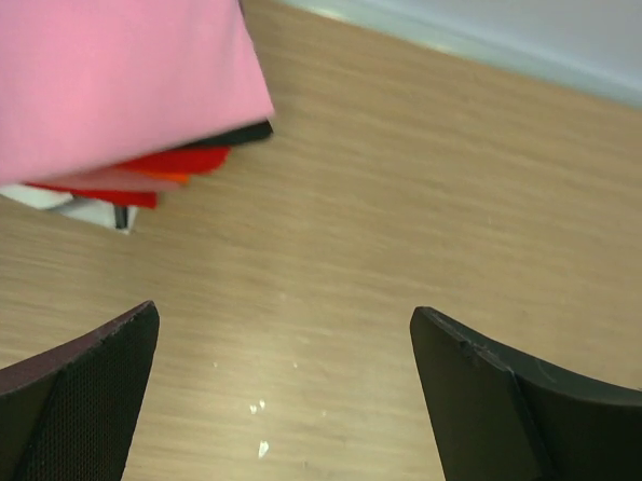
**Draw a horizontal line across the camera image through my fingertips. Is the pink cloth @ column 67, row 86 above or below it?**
above

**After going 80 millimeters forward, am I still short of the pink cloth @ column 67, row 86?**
yes

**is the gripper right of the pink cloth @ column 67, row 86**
yes

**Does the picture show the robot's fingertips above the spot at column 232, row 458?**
yes

